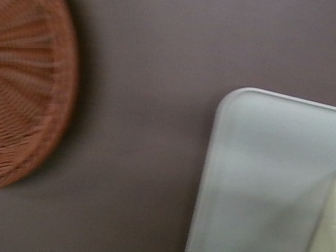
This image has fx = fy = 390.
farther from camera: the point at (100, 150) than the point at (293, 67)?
Yes
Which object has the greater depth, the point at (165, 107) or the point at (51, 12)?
The point at (165, 107)
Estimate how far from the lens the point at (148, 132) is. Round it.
Approximately 17 in
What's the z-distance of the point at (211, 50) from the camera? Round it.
Approximately 16 in
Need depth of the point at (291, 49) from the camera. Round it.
Approximately 15 in
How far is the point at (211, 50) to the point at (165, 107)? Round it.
Approximately 3 in
